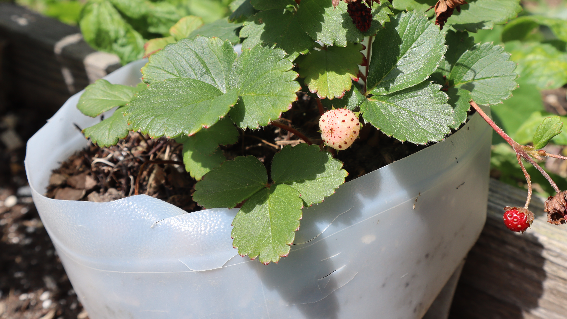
depth to the surface at 454,143 - 212mm
camera-to-reddish plant stem at 513,145 distance - 192mm
real distance the reddish plant stem at 513,145 to the surface at 190,69 - 116mm
the surface at 110,255 distance from the surface at 454,143 - 129mm
the surface at 190,69 distance to camera - 200mm
estimated depth of the surface at 110,255 - 193mm
